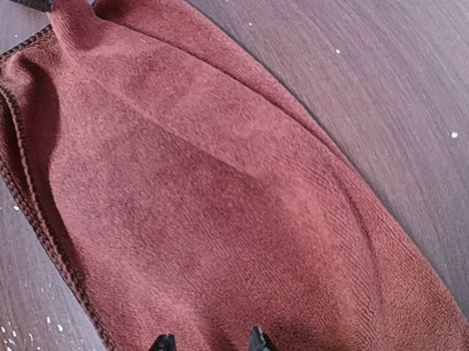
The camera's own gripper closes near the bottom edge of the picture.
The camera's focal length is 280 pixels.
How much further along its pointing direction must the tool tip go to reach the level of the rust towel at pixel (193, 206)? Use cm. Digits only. 4.5
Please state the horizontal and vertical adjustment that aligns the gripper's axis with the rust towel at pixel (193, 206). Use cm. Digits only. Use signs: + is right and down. (-0.8, -3.5)
